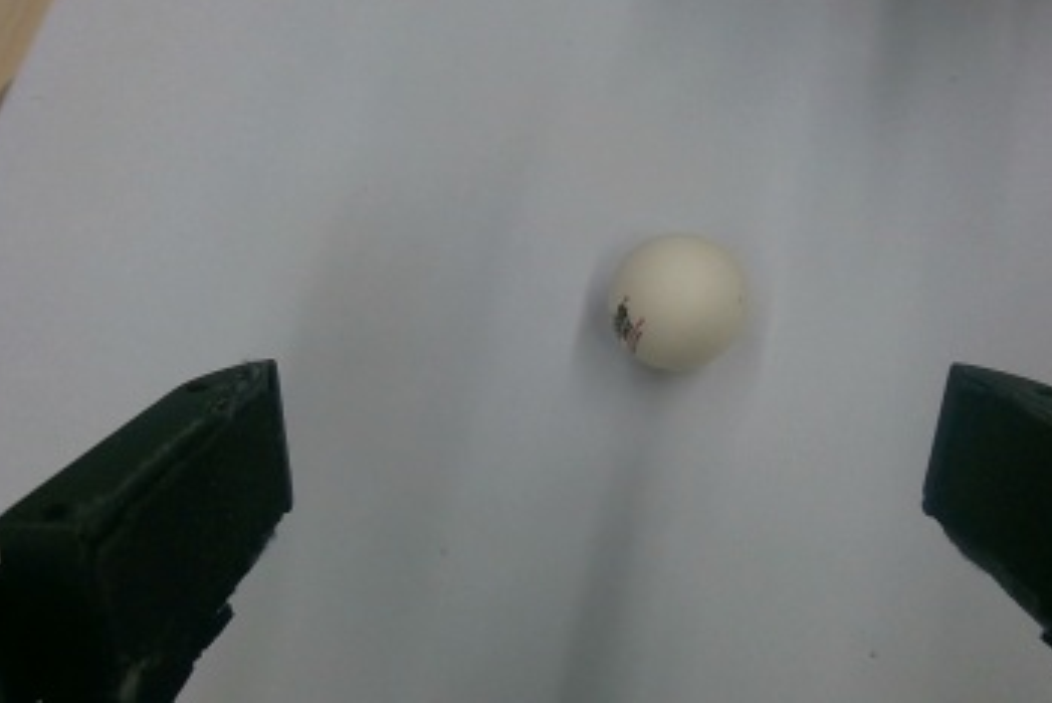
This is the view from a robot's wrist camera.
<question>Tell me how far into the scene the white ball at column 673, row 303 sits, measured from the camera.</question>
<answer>I'd estimate 18.2 cm.</answer>
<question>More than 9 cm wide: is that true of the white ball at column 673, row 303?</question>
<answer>No.</answer>
